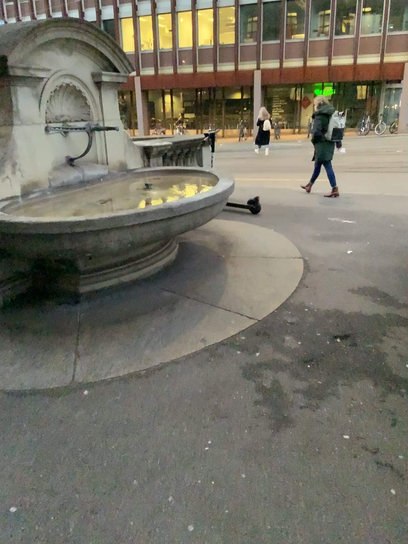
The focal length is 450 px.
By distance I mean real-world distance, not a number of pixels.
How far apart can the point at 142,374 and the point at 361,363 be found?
4.27ft

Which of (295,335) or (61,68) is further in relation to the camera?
(61,68)

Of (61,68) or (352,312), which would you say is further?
(61,68)

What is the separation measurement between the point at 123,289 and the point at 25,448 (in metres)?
1.93

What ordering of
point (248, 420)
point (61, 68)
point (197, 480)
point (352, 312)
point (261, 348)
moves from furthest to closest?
point (61, 68), point (352, 312), point (261, 348), point (248, 420), point (197, 480)

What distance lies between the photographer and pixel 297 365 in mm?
2709

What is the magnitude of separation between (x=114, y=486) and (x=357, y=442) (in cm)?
109

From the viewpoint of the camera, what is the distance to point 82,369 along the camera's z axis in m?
2.70

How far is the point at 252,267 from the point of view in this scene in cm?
432

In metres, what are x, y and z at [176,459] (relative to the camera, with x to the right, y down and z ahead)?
(-0.12, 0.85, 1.99)

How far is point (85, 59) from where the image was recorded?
14.1ft

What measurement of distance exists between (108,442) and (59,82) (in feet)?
10.6

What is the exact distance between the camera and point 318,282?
3986 mm

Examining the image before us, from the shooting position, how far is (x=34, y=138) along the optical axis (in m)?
3.82

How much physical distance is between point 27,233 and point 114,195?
1463 millimetres

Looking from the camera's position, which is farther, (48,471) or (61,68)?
(61,68)

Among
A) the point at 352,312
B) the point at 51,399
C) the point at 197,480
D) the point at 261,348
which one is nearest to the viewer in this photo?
the point at 197,480

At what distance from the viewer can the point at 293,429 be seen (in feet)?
7.09

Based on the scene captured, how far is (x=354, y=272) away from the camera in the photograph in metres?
4.22

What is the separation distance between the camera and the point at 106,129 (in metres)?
4.82

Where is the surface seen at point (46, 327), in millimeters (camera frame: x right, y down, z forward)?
(-1119, 438, 3240)

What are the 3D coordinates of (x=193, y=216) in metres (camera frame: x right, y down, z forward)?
(-0.08, -0.42, 3.85)

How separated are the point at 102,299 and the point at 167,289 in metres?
0.56
